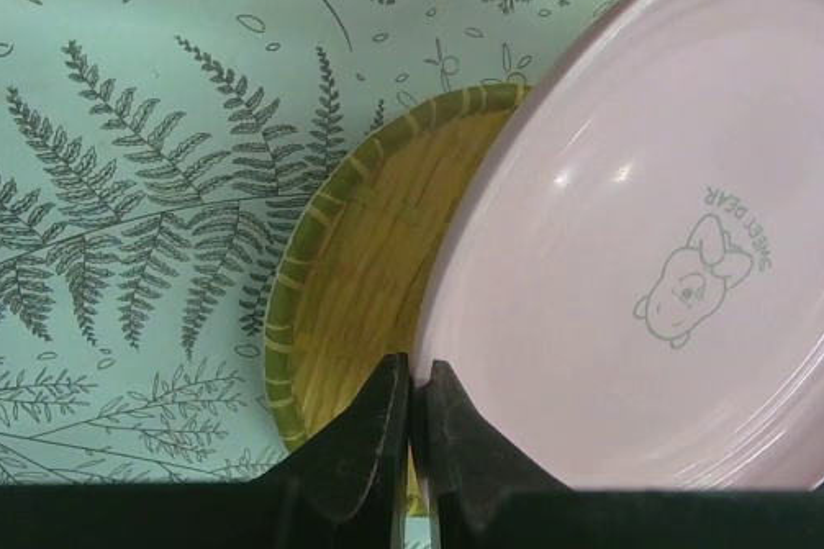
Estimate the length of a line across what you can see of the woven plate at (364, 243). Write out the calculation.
Real size ≈ 12.9 cm
Edge pixels: (285, 443), (439, 96)
Size in the image = √((439 - 285)² + (443 - 96)²) = 380 px
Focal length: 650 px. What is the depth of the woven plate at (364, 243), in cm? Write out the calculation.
Depth = focal length · real size / size in the image = 650 · 12.9 / 380 = 22.1 cm
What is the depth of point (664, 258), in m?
0.172
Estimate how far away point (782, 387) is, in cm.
22.4
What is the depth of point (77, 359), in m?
0.200
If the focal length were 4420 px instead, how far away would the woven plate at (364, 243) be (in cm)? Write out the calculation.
Depth = focal length · real size / size in the image = 4420 · 12.9 / 380 = 150.0 cm
